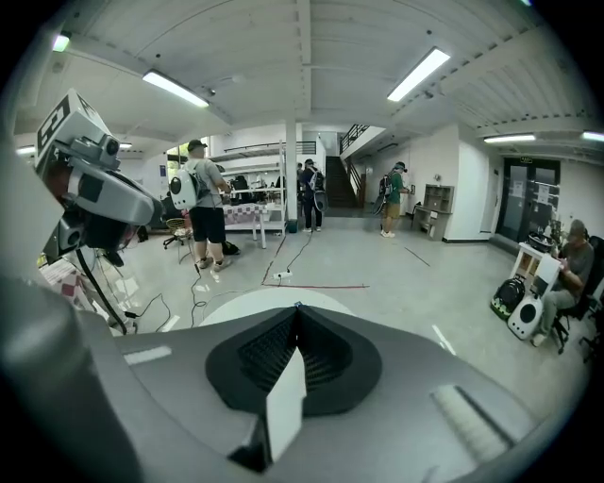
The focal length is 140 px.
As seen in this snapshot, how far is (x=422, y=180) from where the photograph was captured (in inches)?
115.47

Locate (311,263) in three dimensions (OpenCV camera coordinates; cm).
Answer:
(14.7, 34.9, 190.2)

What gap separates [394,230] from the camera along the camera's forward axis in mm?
3160

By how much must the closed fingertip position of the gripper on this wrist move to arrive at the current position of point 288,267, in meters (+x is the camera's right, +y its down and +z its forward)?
(-0.157, 0.330, 1.710)

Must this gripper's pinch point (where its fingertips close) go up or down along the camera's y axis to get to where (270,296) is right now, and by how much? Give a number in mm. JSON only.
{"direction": "down", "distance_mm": 155}

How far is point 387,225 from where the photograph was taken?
2826 millimetres

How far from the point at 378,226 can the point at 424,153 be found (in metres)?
2.37

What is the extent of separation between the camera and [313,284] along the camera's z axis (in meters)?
1.50

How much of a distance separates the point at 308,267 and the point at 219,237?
1165mm

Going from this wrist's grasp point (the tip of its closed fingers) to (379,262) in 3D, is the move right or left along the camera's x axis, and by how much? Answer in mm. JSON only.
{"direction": "right", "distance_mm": 1128}

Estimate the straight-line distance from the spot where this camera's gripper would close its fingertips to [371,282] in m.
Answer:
1.66

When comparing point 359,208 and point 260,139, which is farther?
point 260,139

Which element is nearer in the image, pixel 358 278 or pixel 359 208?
pixel 358 278

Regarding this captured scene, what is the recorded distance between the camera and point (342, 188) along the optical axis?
16.926 feet

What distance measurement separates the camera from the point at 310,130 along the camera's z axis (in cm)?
643.4

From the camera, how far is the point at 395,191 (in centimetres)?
267.0

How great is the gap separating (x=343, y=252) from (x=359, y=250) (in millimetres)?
281

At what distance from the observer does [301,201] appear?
3.39m

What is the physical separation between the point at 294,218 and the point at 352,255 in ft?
5.29

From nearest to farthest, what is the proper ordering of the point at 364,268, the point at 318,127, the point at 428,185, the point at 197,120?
the point at 364,268, the point at 197,120, the point at 428,185, the point at 318,127

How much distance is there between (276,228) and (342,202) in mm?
2915

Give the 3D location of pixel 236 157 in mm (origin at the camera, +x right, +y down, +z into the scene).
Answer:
(-1415, -1773, 2736)

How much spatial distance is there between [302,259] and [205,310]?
1.34 m

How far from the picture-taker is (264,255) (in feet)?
6.98

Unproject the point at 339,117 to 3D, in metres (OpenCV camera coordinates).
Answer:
(0.830, -2.618, 2.508)

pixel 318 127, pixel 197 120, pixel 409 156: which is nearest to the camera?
pixel 197 120

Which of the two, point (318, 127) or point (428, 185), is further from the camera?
point (318, 127)
